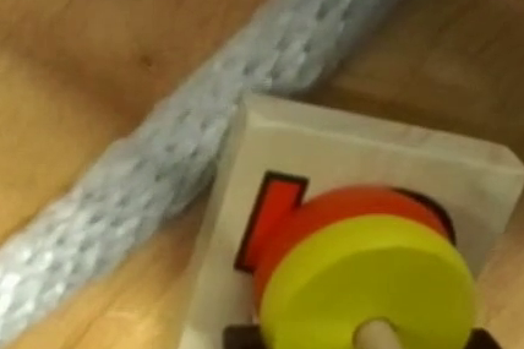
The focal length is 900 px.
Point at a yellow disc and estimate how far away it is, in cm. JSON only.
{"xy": [375, 267], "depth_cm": 14.8}
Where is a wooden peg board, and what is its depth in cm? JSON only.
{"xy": [305, 148], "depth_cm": 16.0}
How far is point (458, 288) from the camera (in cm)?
15.1
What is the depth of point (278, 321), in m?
0.152
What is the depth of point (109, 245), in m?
0.185
